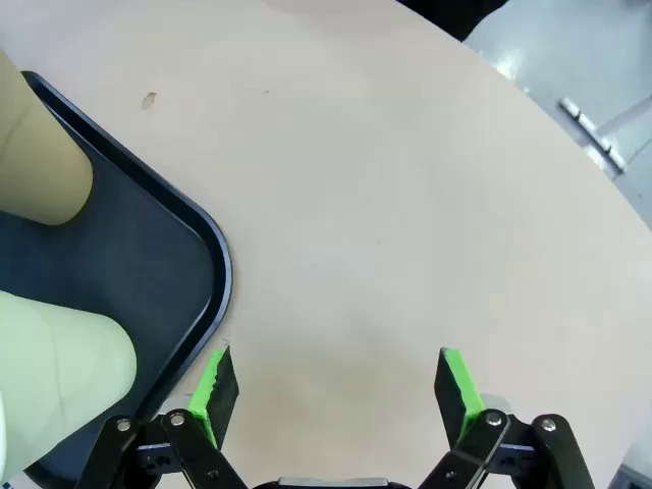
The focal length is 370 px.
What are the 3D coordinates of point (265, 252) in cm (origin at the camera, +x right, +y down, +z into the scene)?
(-4.3, -0.2, 25.3)

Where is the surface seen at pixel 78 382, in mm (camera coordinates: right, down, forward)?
(-120, 61, 142)

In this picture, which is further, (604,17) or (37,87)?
(604,17)

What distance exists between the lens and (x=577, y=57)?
4.908ft

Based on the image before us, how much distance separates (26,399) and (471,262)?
28.6 centimetres

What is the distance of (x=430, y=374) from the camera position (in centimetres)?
25.4

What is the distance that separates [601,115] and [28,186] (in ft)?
7.048

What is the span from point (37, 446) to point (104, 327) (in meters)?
0.109

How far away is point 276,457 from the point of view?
9.09 inches

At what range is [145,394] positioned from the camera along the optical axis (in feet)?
0.734

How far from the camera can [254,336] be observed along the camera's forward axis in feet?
0.797

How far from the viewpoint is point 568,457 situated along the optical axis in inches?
2.72

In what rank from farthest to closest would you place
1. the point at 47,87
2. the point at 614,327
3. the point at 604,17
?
the point at 604,17, the point at 614,327, the point at 47,87

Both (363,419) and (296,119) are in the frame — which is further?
(296,119)

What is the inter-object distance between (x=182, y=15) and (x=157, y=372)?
30.8cm

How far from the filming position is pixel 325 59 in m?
0.285

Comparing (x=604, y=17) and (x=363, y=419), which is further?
(x=604, y=17)

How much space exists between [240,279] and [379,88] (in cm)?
19.0

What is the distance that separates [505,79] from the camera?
310 mm

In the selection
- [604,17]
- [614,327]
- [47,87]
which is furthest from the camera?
[604,17]

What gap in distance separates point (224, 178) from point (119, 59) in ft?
0.536

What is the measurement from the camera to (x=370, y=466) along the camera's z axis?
23.8 cm

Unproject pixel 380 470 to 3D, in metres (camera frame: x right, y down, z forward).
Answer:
(0.038, 0.157, 0.238)
